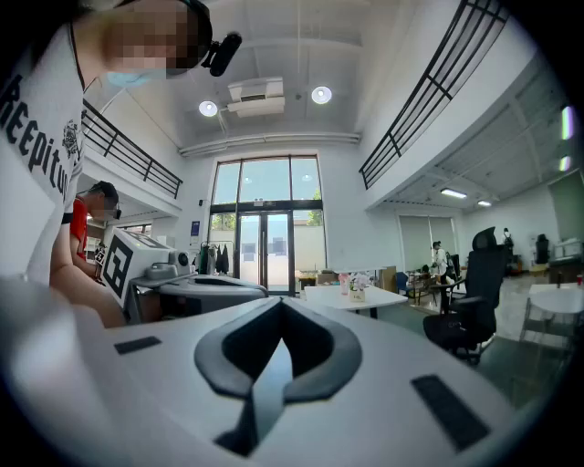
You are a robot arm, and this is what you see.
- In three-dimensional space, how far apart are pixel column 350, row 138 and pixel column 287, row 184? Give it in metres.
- 2.69 meters
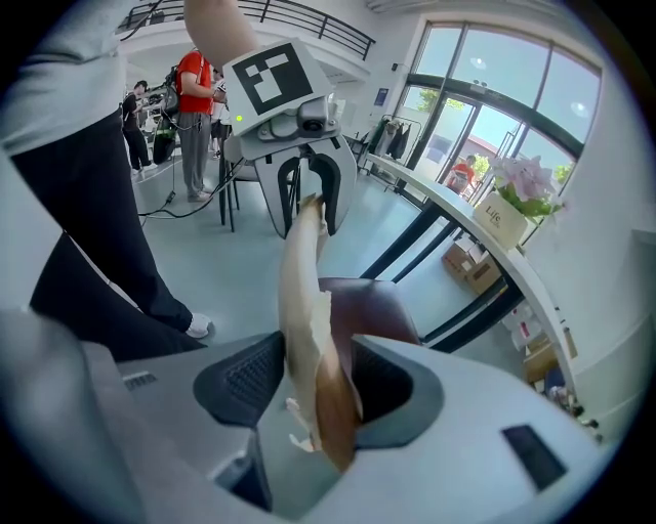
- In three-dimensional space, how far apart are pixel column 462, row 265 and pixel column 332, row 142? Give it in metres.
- 2.28 meters
